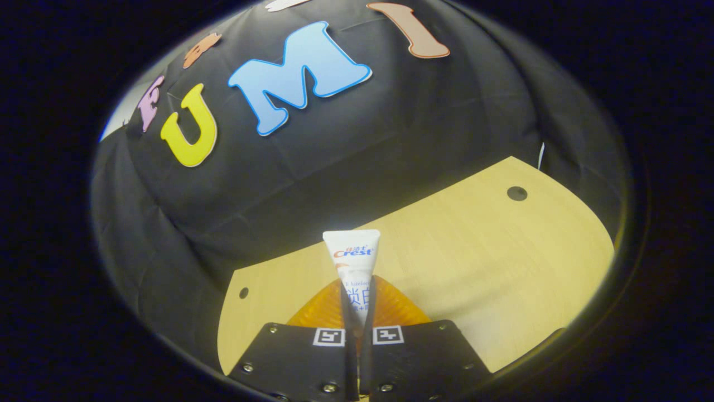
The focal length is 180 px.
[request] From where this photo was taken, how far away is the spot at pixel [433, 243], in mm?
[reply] 348 mm.
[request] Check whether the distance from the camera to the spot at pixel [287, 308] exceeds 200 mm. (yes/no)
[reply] Yes.
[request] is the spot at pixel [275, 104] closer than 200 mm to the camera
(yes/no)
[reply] No.
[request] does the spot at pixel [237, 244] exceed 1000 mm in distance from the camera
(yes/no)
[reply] No.
